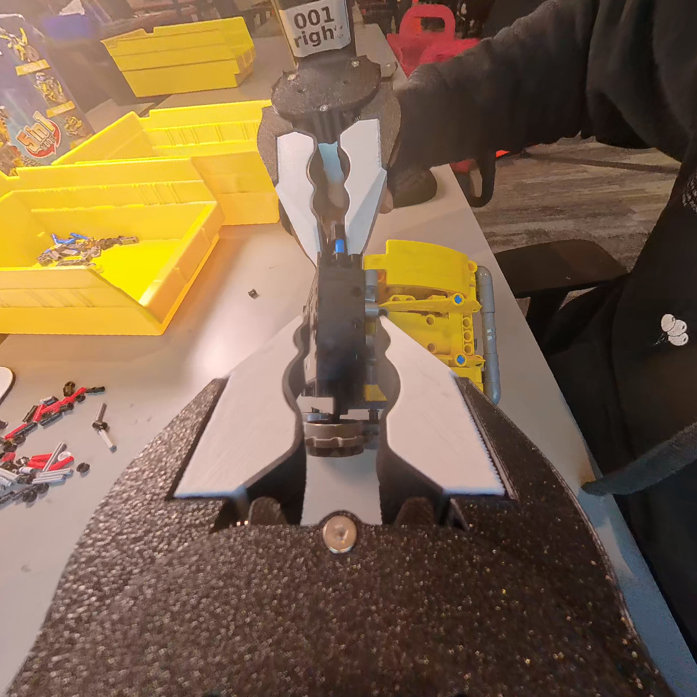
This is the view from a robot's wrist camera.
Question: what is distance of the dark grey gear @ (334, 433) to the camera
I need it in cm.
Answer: 13.6cm.

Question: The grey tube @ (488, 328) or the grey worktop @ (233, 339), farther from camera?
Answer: The grey worktop.

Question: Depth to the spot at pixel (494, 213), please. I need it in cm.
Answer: 165.4cm.

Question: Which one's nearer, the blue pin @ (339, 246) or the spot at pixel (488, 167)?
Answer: The blue pin @ (339, 246).

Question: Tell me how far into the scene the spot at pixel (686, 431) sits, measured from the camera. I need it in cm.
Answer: 14.1cm.

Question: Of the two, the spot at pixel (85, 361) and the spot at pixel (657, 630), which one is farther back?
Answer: The spot at pixel (85, 361).

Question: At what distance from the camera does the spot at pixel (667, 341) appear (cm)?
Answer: 17.4cm.

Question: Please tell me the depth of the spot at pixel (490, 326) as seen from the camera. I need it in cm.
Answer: 16.7cm.

